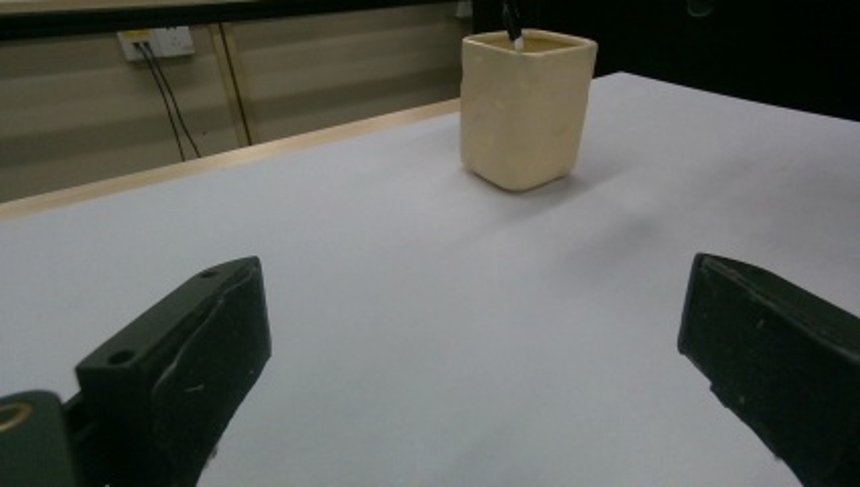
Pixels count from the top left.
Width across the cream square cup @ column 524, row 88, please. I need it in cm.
9.6 cm
